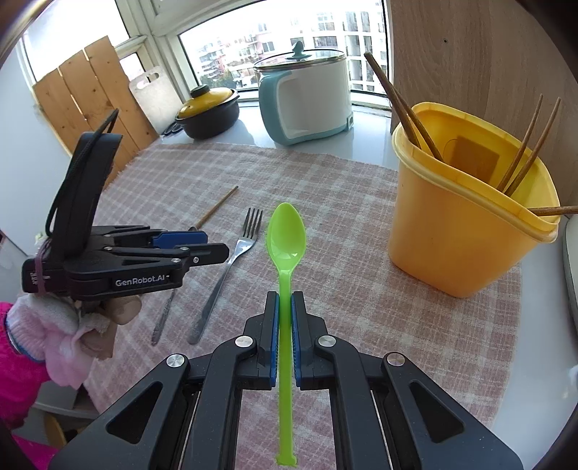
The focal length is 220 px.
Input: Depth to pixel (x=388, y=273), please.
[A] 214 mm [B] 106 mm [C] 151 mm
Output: [A]
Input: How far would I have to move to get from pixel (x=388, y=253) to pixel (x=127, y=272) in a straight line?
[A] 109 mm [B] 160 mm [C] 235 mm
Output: [C]
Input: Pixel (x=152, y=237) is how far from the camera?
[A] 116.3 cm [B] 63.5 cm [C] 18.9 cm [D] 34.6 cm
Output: [C]
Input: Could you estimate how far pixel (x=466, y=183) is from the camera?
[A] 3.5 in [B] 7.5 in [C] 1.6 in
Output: [A]
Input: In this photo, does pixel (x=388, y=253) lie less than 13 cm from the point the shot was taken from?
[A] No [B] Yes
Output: [A]
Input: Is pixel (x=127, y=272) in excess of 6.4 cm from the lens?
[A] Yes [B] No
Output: [A]
